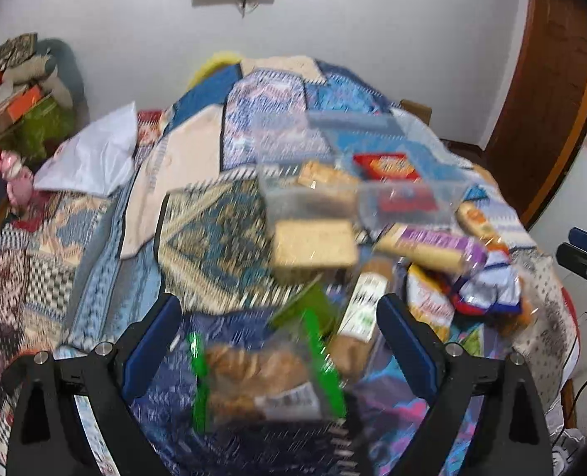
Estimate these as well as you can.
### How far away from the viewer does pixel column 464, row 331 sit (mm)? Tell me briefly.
Pixel column 464, row 331 appears at a camera distance of 199 millimetres.

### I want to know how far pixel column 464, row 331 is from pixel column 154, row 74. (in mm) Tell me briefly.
Going straight from pixel column 464, row 331 to pixel column 154, row 74 covers 1585 millimetres.

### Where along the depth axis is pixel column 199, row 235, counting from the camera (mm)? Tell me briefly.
From the viewpoint of this photo, pixel column 199, row 235 is 272 millimetres away.

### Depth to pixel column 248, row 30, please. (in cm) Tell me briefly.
The distance between the lens and pixel column 248, row 30 is 96.3 centimetres.

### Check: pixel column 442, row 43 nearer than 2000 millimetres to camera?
Yep

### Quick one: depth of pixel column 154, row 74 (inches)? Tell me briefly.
In this image, the depth of pixel column 154, row 74 is roughly 40.5 inches.

